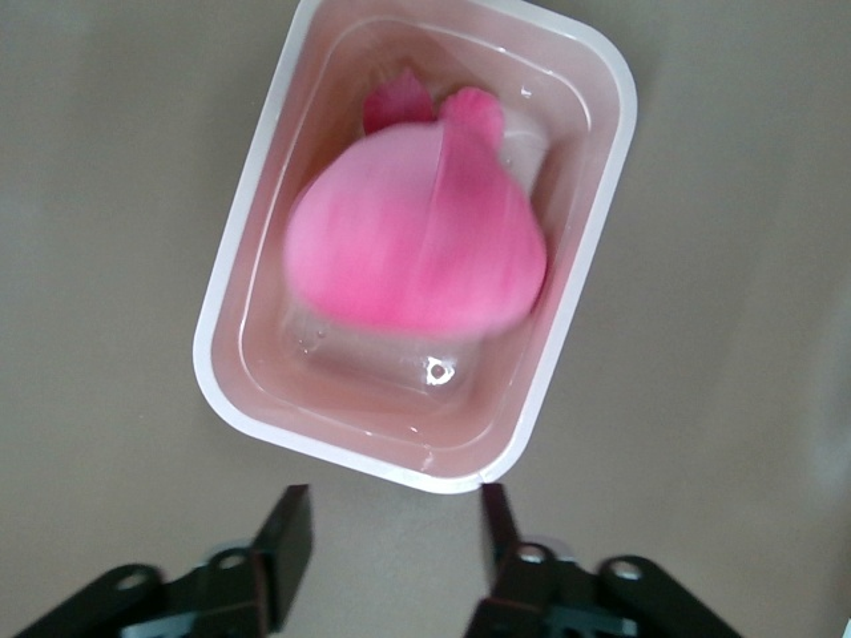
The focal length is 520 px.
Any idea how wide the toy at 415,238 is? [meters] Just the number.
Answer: 0.160
